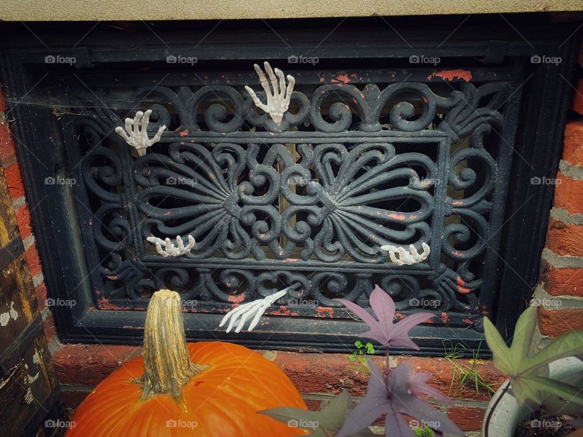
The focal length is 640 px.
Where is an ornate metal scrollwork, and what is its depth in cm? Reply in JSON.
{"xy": [299, 197], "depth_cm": 92.5}
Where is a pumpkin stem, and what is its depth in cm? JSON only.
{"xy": [166, 349], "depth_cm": 74.6}
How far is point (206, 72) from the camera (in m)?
0.871
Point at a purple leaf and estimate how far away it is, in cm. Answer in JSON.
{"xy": [386, 320], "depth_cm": 65.5}
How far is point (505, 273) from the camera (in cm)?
91.2
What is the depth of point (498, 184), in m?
0.885
